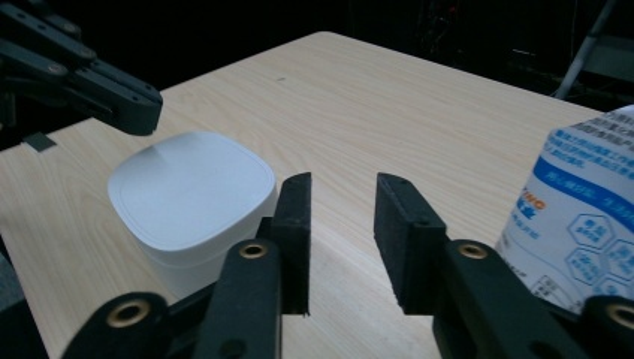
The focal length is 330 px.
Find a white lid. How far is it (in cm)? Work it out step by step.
Position in the image: (187, 189)
Edge pixels: (132, 233), (254, 154)
Apparent span = √((254 − 132)² + (233 − 154)²) = 145 px
Actual span ≈ 7.2 cm
Depth = focal length × actual span ÷ apparent span = 330 × 7.2 ÷ 145 = 16.4 cm
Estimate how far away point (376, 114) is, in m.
0.429
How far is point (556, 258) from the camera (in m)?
0.124
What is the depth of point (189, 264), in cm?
14.7
